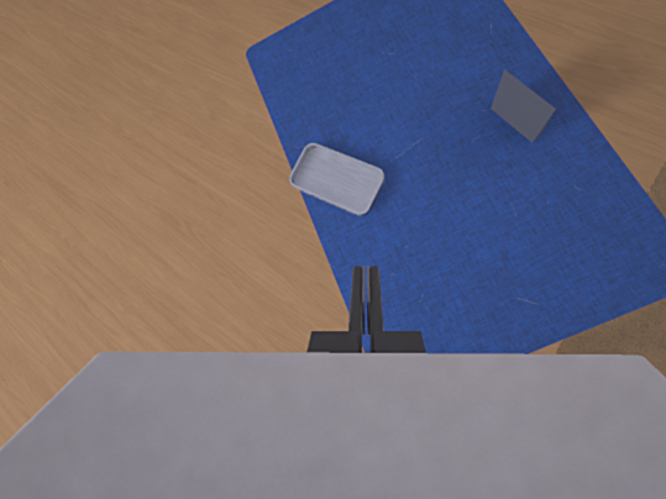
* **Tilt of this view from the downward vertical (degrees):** 18°
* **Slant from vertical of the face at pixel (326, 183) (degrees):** 90°
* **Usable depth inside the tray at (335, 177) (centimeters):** 1.0cm
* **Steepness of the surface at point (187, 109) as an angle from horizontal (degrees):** 0°
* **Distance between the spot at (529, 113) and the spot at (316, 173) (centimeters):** 25.9cm
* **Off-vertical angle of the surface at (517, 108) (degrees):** 0°
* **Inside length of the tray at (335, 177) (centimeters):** 11.3cm
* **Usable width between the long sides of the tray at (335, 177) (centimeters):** 6.0cm
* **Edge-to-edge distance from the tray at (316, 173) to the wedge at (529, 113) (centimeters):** 15.6cm
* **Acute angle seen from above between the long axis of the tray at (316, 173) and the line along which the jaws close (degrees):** 26°
